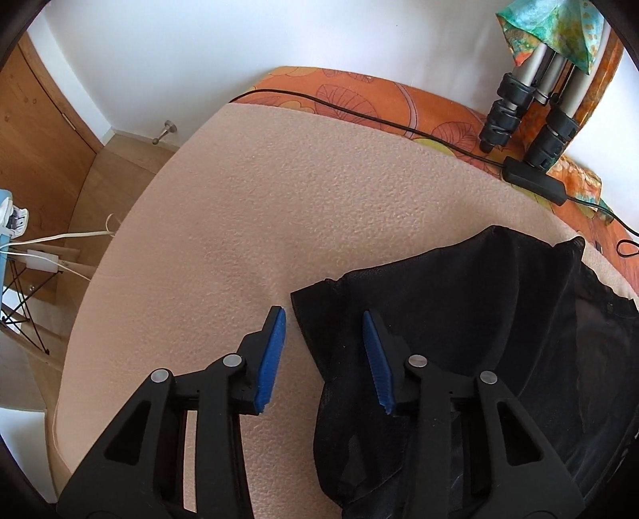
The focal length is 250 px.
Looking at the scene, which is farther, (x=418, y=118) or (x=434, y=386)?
(x=418, y=118)

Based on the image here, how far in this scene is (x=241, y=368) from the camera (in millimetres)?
73

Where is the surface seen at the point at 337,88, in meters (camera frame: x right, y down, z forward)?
(0.017, -0.168, 0.211)

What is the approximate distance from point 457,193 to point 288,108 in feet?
0.531

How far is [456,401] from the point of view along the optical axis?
0.190 feet

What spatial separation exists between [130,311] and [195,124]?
0.528 metres

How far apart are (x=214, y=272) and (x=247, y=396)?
9.6cm

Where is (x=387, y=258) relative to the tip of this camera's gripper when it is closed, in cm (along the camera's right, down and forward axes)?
(3.6, -3.3, 0.8)

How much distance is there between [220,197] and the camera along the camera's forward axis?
165 mm

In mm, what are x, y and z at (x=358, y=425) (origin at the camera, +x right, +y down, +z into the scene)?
(17, 80, 93)

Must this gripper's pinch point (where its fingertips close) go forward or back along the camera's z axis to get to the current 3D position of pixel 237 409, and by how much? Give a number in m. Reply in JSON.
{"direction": "back", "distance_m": 0.066}

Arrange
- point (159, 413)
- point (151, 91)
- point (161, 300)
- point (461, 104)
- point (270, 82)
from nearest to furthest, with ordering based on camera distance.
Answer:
1. point (159, 413)
2. point (161, 300)
3. point (461, 104)
4. point (270, 82)
5. point (151, 91)

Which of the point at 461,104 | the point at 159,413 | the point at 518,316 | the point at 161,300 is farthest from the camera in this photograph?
the point at 461,104

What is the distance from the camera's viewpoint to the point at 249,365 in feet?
0.253

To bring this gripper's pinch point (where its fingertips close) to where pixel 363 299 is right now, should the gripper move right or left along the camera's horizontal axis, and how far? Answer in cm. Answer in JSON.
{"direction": "right", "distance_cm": 2.0}

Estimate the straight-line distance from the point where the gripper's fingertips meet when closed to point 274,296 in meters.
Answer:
0.030

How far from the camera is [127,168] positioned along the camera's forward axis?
2.354 ft

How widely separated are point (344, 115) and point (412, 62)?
0.341 feet

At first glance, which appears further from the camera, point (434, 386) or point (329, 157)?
point (329, 157)

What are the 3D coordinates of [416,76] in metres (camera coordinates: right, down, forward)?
(0.100, -0.185, 0.196)

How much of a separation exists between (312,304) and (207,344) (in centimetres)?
6.8

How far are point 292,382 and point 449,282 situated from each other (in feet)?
0.329

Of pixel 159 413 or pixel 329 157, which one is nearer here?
pixel 159 413

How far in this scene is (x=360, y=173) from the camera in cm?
16.2

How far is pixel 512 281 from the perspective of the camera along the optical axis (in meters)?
0.113

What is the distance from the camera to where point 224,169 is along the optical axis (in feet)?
0.576

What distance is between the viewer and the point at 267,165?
172 millimetres
